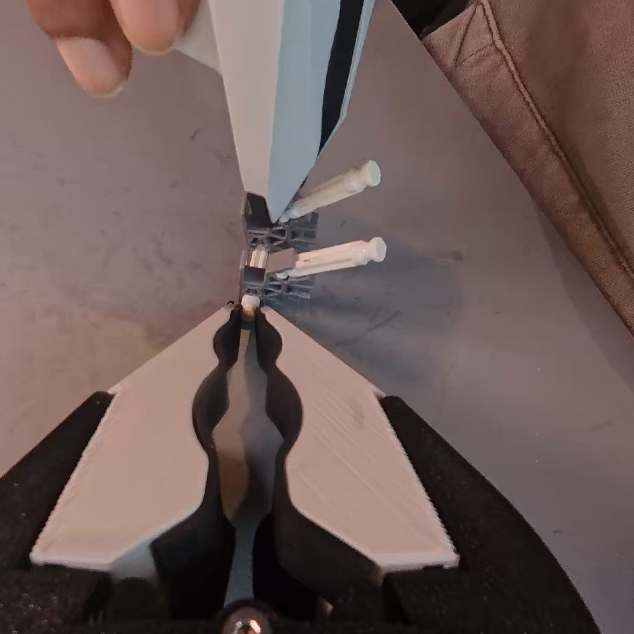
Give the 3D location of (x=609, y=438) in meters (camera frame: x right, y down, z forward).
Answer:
(0.108, 0.047, 0.178)

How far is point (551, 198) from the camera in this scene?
0.211m

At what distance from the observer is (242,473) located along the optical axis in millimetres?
136

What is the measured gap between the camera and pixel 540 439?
0.170 m

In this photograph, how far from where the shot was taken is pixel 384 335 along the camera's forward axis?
0.167m

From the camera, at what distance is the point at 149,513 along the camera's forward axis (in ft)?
0.212

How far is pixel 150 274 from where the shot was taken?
149 mm

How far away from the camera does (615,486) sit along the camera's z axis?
0.564 feet

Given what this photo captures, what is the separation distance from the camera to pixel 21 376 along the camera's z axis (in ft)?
0.412

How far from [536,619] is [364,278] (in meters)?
0.126

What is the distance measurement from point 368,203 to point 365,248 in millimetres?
74

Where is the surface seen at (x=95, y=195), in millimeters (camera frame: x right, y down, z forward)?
(-81, -43, 152)

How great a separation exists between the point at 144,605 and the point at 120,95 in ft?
0.586

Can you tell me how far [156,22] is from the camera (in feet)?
0.270

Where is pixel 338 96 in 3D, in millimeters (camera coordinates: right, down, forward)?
(4, -54, 117)

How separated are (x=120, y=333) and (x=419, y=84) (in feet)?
0.556
